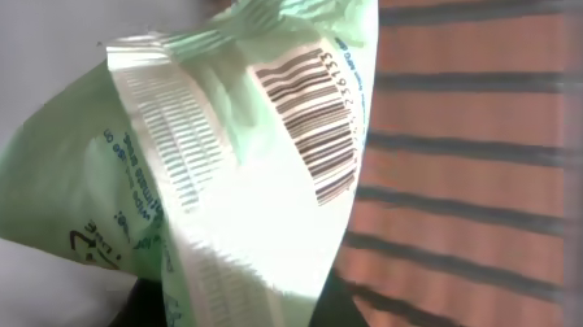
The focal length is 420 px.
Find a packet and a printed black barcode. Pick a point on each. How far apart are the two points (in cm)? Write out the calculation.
Packet: pixel (172, 178), depth ≈ 6.3 cm
Printed black barcode: pixel (299, 83), depth ≈ 7.8 cm
Difference in the image plane ≈ 2.6 cm
Depth difference = 7.8 - 6.3 = 1.5 cm
Total distance = √(difference in the image plane² + depth difference²) = √(2.6² + 1.5²) = 3.0 cm
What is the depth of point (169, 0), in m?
0.31
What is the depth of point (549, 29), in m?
0.18
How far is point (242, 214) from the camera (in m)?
0.07
